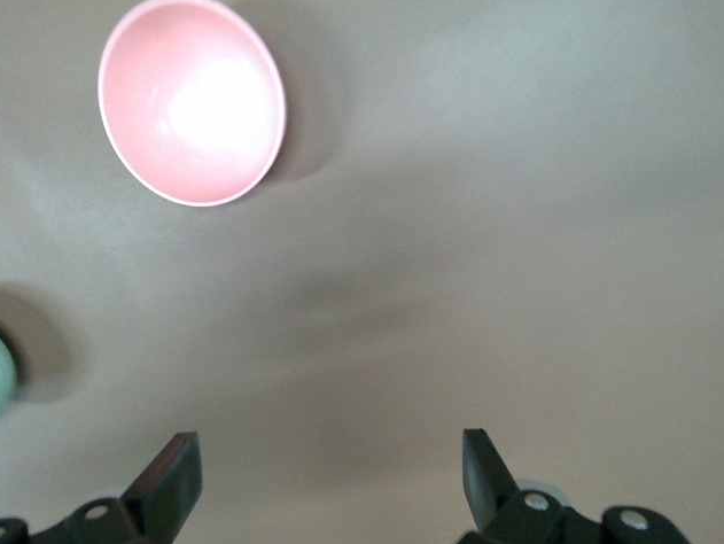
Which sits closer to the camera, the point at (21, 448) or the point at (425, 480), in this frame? the point at (425, 480)
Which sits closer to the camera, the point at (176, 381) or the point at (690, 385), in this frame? the point at (690, 385)
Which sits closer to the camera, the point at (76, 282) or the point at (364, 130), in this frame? the point at (364, 130)
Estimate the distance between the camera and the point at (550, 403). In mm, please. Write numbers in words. three hundred ninety-one millimetres
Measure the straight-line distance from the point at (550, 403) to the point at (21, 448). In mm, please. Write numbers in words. five hundred seventy-four millimetres
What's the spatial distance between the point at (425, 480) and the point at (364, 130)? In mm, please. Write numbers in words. three hundred thirty-four millimetres
